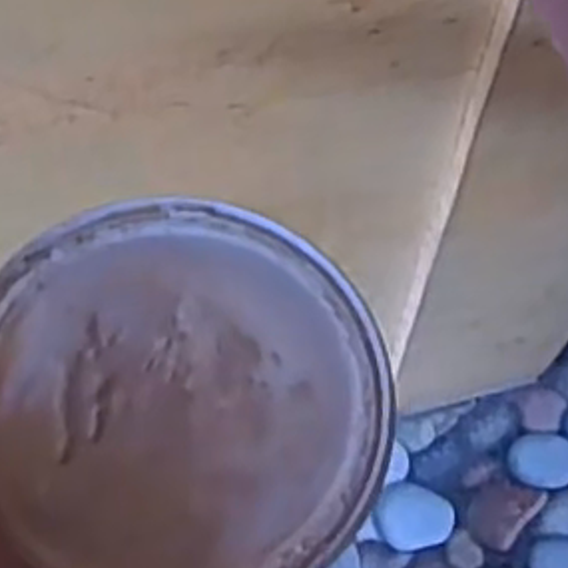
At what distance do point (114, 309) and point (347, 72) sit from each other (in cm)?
23.7

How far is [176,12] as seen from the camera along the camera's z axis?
23.56 inches

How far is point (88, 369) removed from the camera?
1.706ft

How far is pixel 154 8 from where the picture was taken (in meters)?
0.589

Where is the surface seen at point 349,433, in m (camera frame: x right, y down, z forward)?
(0.027, 0.061, 0.519)

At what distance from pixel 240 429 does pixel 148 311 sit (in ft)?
0.206

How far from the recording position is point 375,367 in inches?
20.78

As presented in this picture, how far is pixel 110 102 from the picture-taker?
0.662 meters

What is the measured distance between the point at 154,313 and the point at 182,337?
1.6cm

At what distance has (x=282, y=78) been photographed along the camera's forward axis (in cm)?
68.4

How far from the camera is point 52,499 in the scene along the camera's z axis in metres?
0.495

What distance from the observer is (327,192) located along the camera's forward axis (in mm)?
860

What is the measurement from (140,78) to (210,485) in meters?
0.238

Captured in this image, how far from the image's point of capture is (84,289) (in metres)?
0.532

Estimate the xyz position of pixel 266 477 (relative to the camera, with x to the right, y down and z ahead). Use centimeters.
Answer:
(-0.7, 7.8, 51.4)

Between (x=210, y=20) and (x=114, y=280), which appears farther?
(x=210, y=20)

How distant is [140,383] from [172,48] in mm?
193

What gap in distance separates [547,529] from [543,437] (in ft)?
0.364

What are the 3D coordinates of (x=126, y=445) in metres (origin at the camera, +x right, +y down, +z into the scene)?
(-0.063, 0.064, 0.510)
